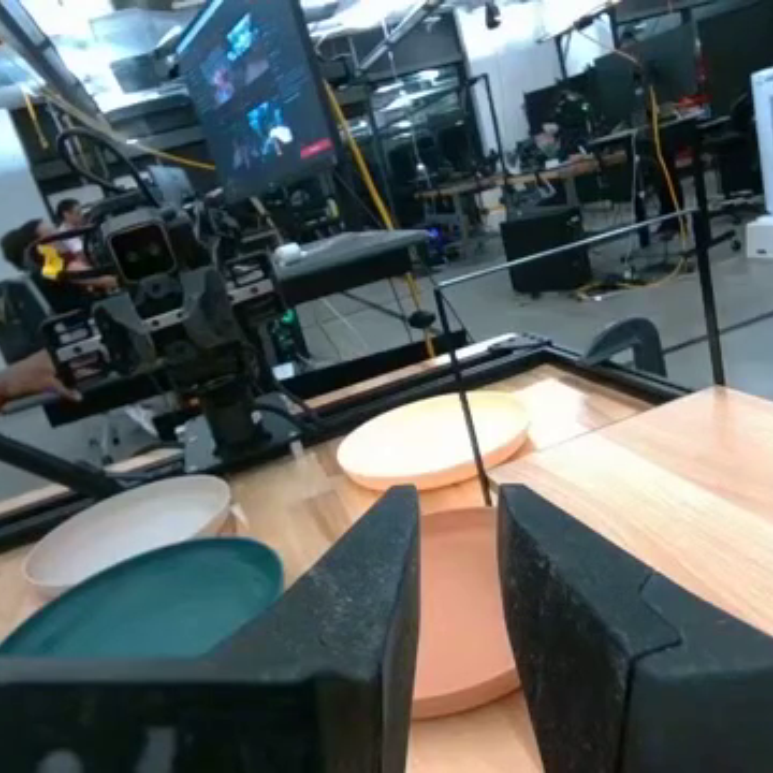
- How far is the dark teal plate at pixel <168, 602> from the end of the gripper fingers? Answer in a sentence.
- The gap between the jaw tips and the dark teal plate at pixel <168, 602> is about 439 millimeters.
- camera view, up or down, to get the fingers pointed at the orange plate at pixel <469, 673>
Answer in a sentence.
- To point straight at the orange plate at pixel <469, 673>, the robot's hand shifts in its camera picture down.
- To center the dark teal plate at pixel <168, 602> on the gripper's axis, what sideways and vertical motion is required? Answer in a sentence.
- To line the gripper up with the dark teal plate at pixel <168, 602> in its own frame, it should move 175 millimeters to the left and 256 millimeters down.
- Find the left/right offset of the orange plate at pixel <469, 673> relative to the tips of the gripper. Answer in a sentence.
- Centering the tool tip on the orange plate at pixel <469, 673> calls for a sideways translation of 25 millimeters to the right.
